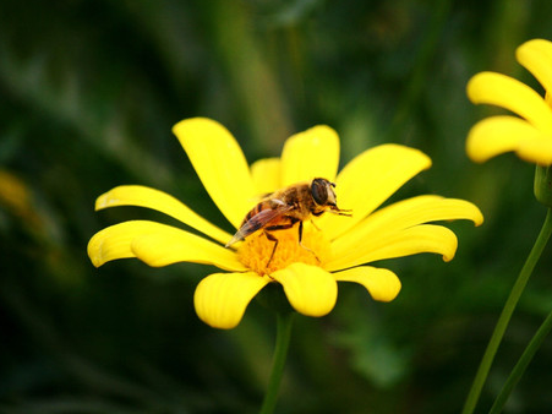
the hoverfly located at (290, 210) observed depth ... 14 centimeters
